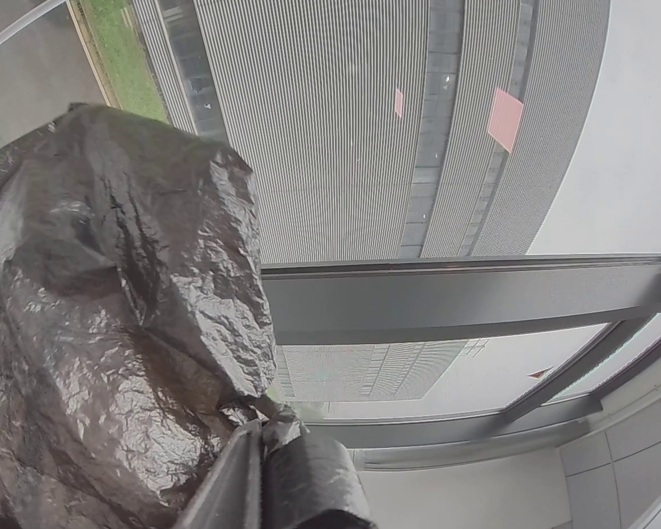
Determine whether the surface at column 399, row 263 or the surface at column 246, row 51 is closer to the camera.
a: the surface at column 246, row 51
b: the surface at column 399, row 263
a
Could you tell me how far apart the surface at column 246, row 51 and the surface at column 413, row 77 really are?
a: 0.509 metres
b: 0.247 metres
b
For this image, determine the depth of the surface at column 385, row 47.
a: 0.180 metres
b: 1.566 metres
c: 0.371 metres
d: 0.762 metres
c
The surface at column 487, row 222 — depth?
a: 1.198 metres
b: 0.627 metres
c: 0.172 metres
d: 0.328 metres
b
What's the camera depth reading for the surface at column 413, row 77?
a: 1.042 metres
b: 0.254 metres
c: 0.651 metres
d: 0.407 metres
d
Work out how far the surface at column 399, row 263 is from the surface at column 385, row 47.
a: 0.448 metres
b: 0.641 metres
a
Find the distance between the surface at column 280, row 172 and the camera.
a: 0.509 metres
b: 0.749 metres
a
Give the 3D distance separating the surface at column 280, row 172 and the surface at column 495, row 172.
a: 0.235 metres
b: 0.410 metres
b
